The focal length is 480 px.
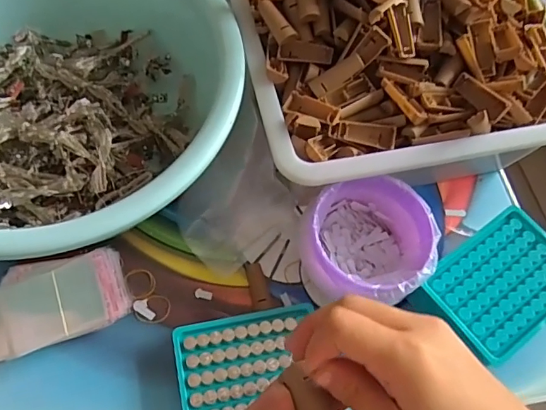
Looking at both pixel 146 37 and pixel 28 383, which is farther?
pixel 146 37

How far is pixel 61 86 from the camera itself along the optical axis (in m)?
0.526

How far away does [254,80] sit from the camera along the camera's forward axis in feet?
1.462

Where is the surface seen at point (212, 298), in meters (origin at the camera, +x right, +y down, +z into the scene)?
(-0.061, 0.093, 0.478)

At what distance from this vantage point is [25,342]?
41.6 cm

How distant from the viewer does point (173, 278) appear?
47.9 centimetres

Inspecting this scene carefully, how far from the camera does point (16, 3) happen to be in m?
0.519

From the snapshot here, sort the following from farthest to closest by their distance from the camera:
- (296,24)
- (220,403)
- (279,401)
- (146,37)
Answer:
(146,37) → (296,24) → (220,403) → (279,401)

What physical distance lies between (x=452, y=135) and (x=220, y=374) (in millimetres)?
291

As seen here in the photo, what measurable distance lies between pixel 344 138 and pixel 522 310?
0.706 ft

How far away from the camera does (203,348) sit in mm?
425

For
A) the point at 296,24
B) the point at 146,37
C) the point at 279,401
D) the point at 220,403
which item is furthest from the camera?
the point at 146,37

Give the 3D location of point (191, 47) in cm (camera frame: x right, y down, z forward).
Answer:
(-9.0, -17.2, 52.6)

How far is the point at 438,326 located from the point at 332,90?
0.268m

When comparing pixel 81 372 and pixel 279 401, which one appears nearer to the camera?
pixel 279 401

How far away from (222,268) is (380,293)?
16.0 cm

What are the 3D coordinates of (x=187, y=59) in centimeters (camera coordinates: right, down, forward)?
(-9.7, -16.4, 54.0)

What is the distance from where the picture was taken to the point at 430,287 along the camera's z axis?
1.430 ft

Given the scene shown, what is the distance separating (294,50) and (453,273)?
0.251 metres

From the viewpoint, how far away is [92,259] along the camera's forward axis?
0.448m

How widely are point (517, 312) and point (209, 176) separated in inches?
12.20

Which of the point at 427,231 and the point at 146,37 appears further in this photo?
the point at 146,37

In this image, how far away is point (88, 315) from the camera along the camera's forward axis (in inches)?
16.93
